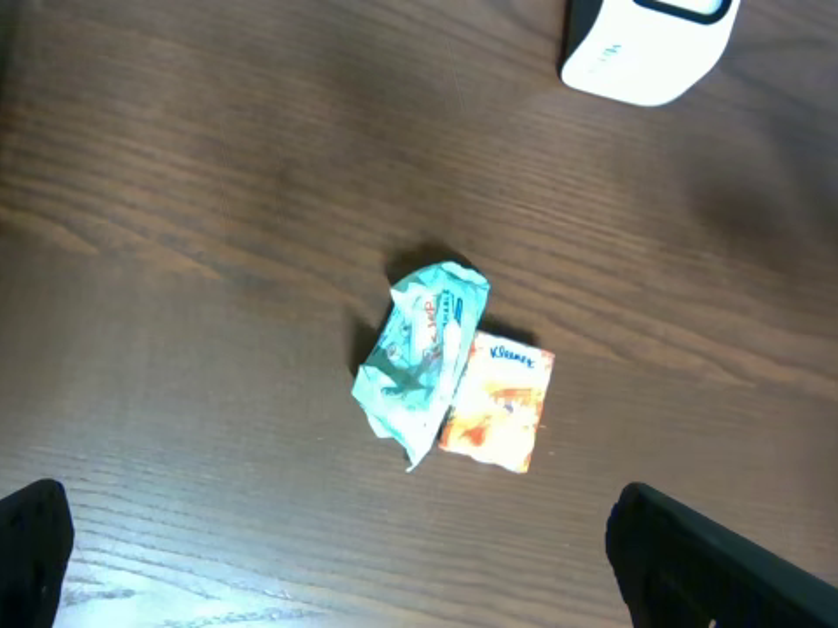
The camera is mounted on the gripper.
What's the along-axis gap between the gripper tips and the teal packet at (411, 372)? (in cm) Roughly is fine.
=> 20 centimeters ahead.
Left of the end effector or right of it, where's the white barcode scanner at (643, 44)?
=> Right for the white barcode scanner at (643, 44).
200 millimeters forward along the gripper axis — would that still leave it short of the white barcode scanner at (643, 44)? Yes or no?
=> yes
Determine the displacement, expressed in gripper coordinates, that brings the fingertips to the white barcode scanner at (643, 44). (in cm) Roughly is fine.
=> Go 19 centimeters to the right, 7 centimeters up and 33 centimeters forward.
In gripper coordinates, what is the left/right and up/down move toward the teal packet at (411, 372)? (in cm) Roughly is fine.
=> The in-plane displacement from the gripper axis to the teal packet at (411, 372) amounts to 4 centimeters to the right and 10 centimeters down.
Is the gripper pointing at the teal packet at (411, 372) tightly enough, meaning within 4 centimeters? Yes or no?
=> no
